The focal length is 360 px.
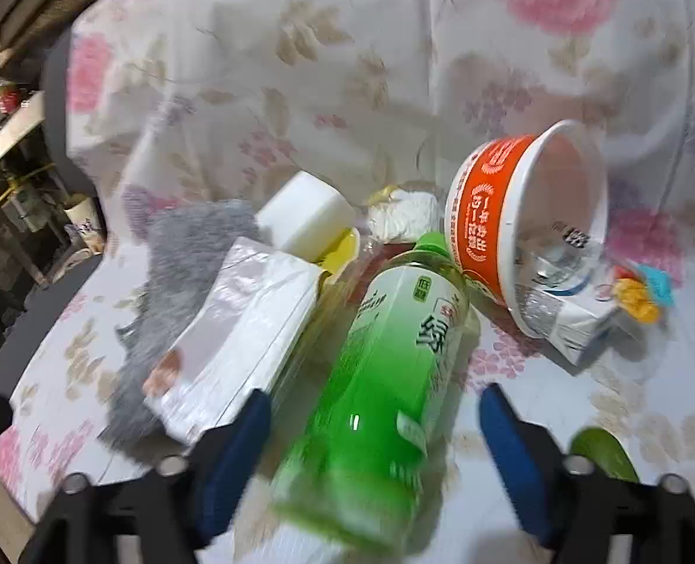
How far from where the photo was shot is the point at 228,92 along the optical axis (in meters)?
0.276

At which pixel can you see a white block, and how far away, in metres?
[304,214], 0.254 metres

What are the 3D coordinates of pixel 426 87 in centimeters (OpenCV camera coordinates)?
(5.8, -15.0, 24.6)

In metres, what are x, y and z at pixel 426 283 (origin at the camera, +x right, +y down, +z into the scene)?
(0.044, 0.001, 0.198)

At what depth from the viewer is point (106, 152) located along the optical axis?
0.352 m

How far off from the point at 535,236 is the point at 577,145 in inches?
2.99

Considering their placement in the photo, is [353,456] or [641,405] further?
[641,405]

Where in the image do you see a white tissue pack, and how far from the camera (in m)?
(239, 343), 0.194 m

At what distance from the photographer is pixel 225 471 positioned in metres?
0.075

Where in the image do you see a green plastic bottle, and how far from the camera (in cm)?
(386, 379), 15.9 cm

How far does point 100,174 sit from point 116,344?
240mm

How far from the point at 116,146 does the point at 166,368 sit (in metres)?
0.315

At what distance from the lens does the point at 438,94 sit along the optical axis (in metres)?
0.246

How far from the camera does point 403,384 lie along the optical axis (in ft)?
0.517

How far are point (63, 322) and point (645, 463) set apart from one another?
0.582 meters

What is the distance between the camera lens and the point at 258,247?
0.228 m

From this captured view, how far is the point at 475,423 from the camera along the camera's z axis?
0.192 meters

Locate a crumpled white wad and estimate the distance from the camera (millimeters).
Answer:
[404,214], 286 millimeters

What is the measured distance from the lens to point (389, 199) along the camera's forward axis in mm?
298

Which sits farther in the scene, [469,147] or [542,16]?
[469,147]
